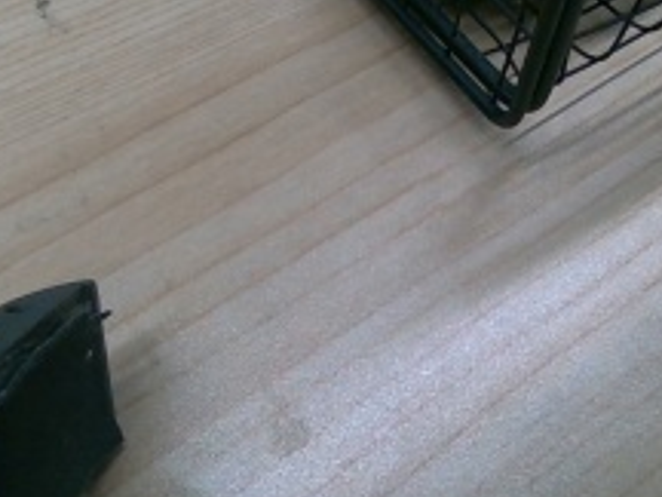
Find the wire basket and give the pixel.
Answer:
(525, 44)

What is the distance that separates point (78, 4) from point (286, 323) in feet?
0.277

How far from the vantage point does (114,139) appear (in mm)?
123

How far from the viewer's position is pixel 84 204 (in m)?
0.117

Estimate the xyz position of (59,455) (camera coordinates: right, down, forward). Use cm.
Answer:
(-3.0, 2.3, 7.4)

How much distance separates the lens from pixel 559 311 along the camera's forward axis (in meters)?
0.105

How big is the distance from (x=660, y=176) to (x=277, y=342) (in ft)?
0.242

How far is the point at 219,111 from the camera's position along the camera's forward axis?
0.413ft

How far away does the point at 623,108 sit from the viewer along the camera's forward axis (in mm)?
123

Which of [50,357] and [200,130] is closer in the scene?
[50,357]

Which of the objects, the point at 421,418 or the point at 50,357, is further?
the point at 421,418

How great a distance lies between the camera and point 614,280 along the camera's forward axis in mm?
107

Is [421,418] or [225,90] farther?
[225,90]

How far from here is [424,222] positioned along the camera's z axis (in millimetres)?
113

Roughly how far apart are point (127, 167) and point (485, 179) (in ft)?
0.210

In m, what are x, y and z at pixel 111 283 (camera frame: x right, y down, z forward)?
(-0.036, 0.006, 0.110)

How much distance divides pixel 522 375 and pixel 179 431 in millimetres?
52

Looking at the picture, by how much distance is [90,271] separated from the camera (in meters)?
0.111
